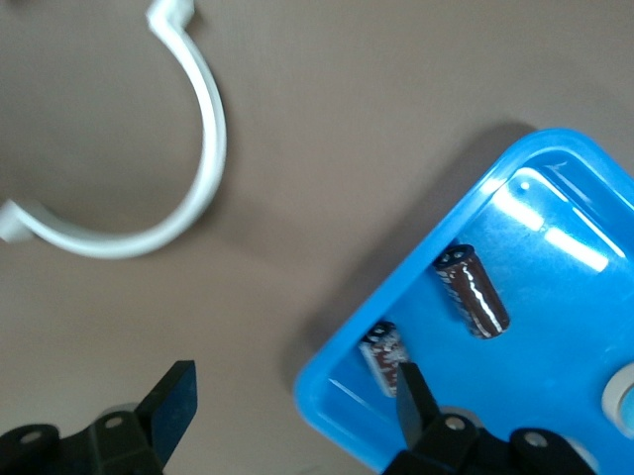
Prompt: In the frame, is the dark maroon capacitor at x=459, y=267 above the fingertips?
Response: yes

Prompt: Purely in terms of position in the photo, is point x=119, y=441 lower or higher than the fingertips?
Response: lower

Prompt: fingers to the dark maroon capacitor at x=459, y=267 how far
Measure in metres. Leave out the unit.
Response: 0.142

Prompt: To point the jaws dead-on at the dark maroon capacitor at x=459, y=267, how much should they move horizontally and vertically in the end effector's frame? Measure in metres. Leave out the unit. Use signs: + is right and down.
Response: (0.101, -0.037)

